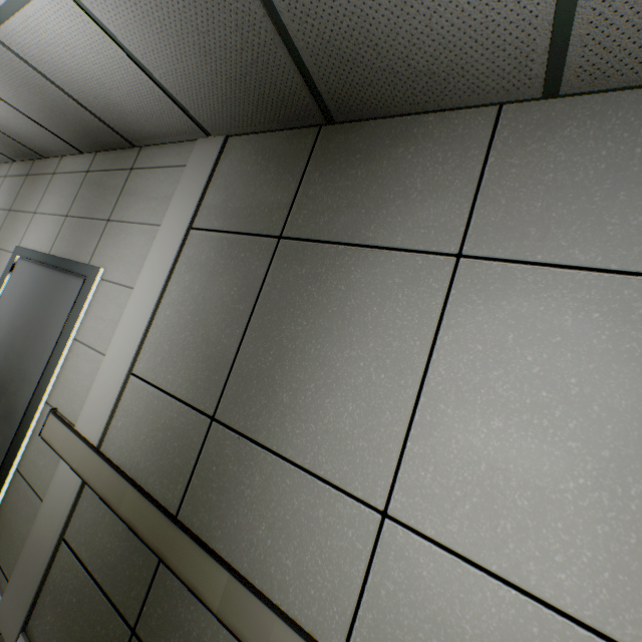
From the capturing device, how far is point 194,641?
1.33 meters

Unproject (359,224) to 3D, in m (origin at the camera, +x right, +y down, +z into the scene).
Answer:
(0.18, -0.46, 1.52)

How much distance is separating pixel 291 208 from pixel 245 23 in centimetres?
77

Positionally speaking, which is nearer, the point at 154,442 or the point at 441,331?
the point at 441,331

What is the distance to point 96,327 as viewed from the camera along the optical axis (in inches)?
91.1

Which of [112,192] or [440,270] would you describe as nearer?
[440,270]

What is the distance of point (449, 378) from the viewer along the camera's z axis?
1.16 meters

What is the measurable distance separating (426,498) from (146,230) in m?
2.44

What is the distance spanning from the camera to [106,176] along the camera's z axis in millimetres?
2939

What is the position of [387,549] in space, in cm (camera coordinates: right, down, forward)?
(23, 78, 110)

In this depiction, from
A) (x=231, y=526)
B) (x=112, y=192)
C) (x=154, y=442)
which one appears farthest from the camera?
(x=112, y=192)

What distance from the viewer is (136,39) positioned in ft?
5.39

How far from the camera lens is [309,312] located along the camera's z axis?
152cm

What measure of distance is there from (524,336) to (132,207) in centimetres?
280

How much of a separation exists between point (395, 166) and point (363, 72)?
1.34 feet

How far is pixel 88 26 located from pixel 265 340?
1872mm

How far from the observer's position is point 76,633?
64.1 inches

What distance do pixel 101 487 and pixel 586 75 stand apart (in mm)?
2849

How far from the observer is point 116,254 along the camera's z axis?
2.47 m

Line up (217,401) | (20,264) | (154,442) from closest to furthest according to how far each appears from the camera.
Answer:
1. (217,401)
2. (154,442)
3. (20,264)

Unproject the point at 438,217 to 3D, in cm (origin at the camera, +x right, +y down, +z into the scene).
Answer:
(50, -44, 135)

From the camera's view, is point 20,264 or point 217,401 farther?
point 20,264

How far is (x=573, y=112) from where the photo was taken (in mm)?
1217
